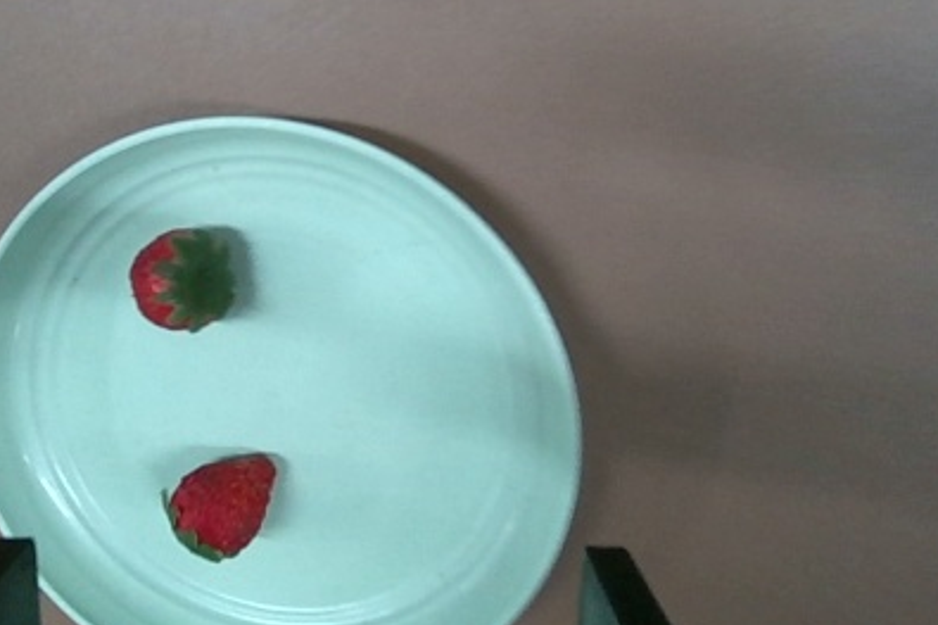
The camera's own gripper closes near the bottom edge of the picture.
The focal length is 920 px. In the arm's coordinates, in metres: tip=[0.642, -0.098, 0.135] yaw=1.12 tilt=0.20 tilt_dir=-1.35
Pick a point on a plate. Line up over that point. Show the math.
Plate: pixel (390, 357)
Going straight down, the gripper lands at: (401, 359)
Gap right in the image ≈ -0.004 m
Gap up in the image ≈ 0.000 m
Image right, in the arm's axes = (cos(yaw), sin(yaw)) = (cos(1.12), sin(1.12)) = (0.436, 0.900)
Image up, in the arm's axes = (-sin(yaw), cos(yaw)) = (-0.900, 0.436)
Move = gap right × image right + gap up × image up = -0.004 × (0.436, 0.900) + 0.000 × (-0.900, 0.436) = (-0.002, -0.004) m
New position = tip + move = (0.642, -0.098) + (-0.002, -0.004) = (0.640, -0.102) m
Distance to move = √((-0.002)² + (-0.004)²) = 0.004 m
Already lined up (within 0.02 m)? 0.004 < 0.02, so yes
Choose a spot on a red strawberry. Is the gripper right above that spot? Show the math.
Red strawberry: pixel (214, 512)
Going straight down, the gripper lands at: (401, 359)
Gap right in the image ≈ -0.057 m
Gap up in the image ≈ -0.044 m
Image right, in the arm's axes = (cos(yaw), sin(yaw)) = (cos(1.12), sin(1.12)) = (0.436, 0.900)
Image up, in the arm's axes = (-sin(yaw), cos(yaw)) = (-0.900, 0.436)
Move = gap right × image right + gap up × image up = -0.057 × (0.436, 0.900) + (-0.044) × (-0.900, 0.436) = (0.015, -0.070) m
New position = tip + move = (0.642, -0.098) + (0.015, -0.070) = (0.657, -0.168) m
Distance to move = √(0.015² + (-0.070)²) = 0.072 m
Lined up (within 0.02 m)? 0.072 ≥ 0.02, so no
